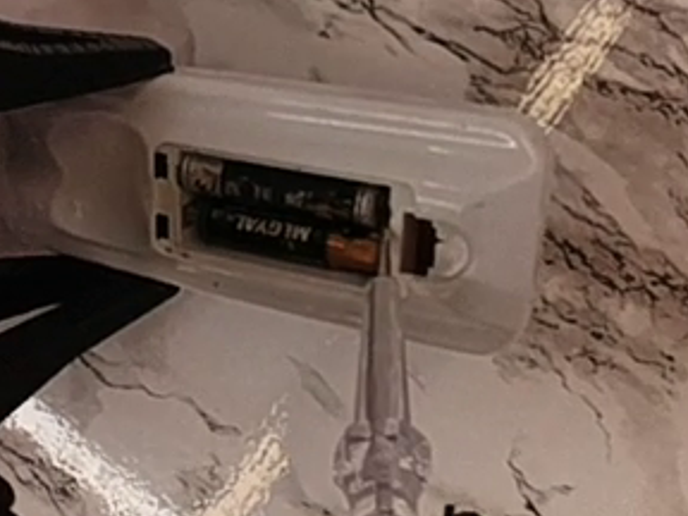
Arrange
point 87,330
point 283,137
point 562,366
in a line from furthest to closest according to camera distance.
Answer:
1. point 562,366
2. point 87,330
3. point 283,137

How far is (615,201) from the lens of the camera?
0.21 meters

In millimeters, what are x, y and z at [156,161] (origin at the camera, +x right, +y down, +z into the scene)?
(-39, -19, 166)

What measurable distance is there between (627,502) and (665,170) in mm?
92

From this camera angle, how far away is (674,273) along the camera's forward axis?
212 mm

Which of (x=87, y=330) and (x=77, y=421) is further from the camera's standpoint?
(x=77, y=421)

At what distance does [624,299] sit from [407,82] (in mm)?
83

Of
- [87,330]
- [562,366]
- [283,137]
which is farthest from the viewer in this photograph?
[562,366]

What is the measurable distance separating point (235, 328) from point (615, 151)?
11.2 cm

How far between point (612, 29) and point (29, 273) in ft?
0.54

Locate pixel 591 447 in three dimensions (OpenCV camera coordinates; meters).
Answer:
(0.066, 0.052, 0.213)

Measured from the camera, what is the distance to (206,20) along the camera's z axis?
22.0 centimetres

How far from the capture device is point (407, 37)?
0.22 meters

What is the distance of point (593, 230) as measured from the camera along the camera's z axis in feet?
0.70

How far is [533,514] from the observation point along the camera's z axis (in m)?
0.21

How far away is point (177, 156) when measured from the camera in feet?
0.54

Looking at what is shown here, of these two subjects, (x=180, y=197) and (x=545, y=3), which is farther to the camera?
(x=545, y=3)

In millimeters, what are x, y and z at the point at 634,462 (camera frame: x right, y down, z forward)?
(78, 57, 212)

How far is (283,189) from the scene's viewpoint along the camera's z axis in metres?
0.16

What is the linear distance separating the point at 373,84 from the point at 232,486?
0.376 ft

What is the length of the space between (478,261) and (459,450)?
3.22 inches

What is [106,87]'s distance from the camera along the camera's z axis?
158 millimetres
